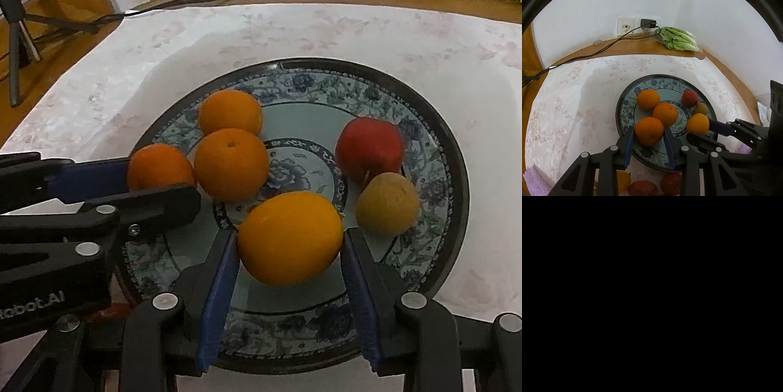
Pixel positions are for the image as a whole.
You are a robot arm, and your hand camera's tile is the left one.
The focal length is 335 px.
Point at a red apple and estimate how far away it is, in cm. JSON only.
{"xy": [370, 146], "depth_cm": 14.0}
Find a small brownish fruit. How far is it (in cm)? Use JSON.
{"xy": [388, 203], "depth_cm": 12.5}
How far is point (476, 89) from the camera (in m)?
0.190
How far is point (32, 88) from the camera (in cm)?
34.4
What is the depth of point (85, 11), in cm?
40.0
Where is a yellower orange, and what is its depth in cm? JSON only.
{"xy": [290, 230], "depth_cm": 10.9}
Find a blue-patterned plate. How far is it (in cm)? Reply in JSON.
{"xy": [443, 167], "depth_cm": 14.4}
